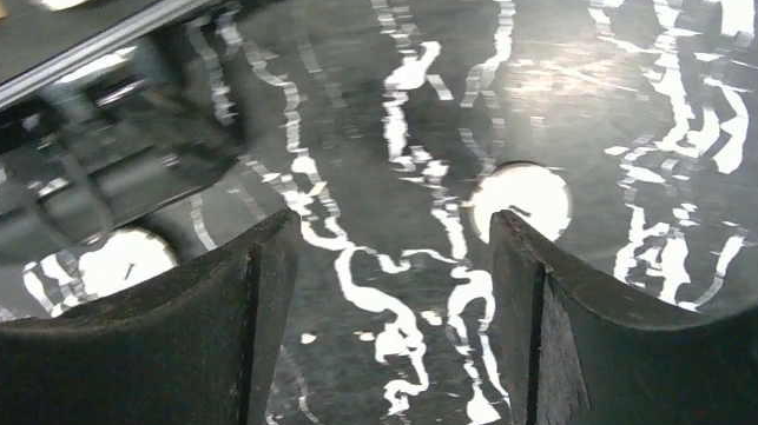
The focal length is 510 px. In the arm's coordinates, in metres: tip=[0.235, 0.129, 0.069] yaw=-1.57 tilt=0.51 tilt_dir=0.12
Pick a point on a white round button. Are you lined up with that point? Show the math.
White round button: at (522, 188)
Spot straight below the gripper: (406, 153)
Error right in the picture ~ 0.047 m
Error up in the picture ~ -0.013 m
Picture right, in the arm's axes = (cos(yaw), sin(yaw)) = (cos(-1.57), sin(-1.57)) = (0.001, -1.000)
Picture up, in the arm's axes = (-sin(yaw), cos(yaw)) = (1.000, 0.001)
Move = error right * picture right + error up * picture up = 0.047 * (0.001, -1.000) + (-0.013) * (1.000, 0.001) = (-0.013, -0.047) m
Goal = tip + move = (0.235, 0.129) + (-0.013, -0.047) = (0.222, 0.082) m
Length of the move = sqrt((-0.013)**2 + (-0.047)**2) = 0.049 m
Lined up (within 0.02 m)? 0.049 >= 0.02, so no
